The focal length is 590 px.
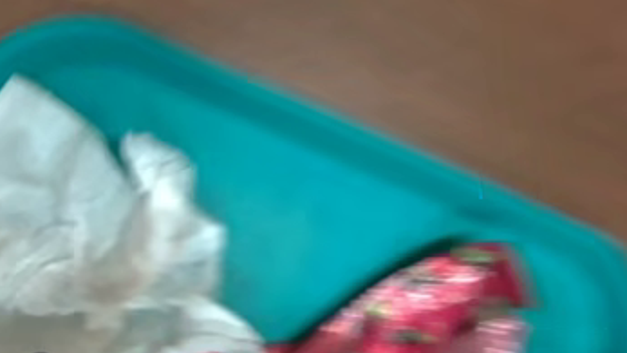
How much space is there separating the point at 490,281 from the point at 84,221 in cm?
15.1

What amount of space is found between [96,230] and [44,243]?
1.9cm

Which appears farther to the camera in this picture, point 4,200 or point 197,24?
point 197,24

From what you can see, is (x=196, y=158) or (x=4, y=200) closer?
(x=4, y=200)

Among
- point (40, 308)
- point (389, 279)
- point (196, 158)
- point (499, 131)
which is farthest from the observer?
point (499, 131)

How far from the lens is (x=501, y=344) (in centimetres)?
22.3

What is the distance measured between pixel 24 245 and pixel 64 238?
0.045ft

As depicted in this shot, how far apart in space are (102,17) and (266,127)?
3.00 inches

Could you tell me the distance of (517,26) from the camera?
0.280m

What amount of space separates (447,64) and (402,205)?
67 mm

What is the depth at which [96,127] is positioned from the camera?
212 mm

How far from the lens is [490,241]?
264 mm

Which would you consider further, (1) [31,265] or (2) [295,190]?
(2) [295,190]

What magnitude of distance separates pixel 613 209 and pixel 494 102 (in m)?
0.080

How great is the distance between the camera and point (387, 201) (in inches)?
9.86

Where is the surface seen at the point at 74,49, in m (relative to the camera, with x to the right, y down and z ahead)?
(-0.087, -0.046, 0.205)

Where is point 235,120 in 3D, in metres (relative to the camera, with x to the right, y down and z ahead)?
(-0.031, -0.022, 0.231)

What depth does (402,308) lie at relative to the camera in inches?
8.70

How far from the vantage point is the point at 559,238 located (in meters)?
0.263

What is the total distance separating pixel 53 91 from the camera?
8.14 inches

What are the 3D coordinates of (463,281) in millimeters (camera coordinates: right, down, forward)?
(55, 39, 227)

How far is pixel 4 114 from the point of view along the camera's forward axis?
19.3 centimetres

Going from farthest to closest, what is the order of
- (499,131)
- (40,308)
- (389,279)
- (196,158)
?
(499,131) > (389,279) > (196,158) > (40,308)
